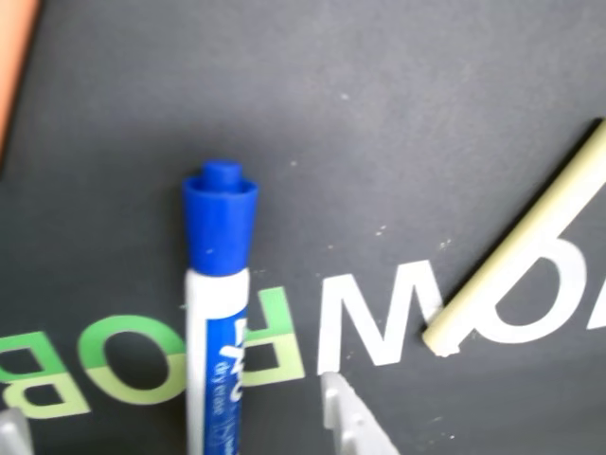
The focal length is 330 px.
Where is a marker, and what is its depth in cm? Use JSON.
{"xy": [220, 198], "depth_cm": 7.5}
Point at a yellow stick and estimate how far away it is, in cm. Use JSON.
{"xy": [581, 179], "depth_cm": 8.5}
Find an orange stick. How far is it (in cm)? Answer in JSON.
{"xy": [17, 13], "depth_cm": 6.8}
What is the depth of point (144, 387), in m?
0.121
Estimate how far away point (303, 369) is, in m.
0.119
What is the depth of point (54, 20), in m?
0.075
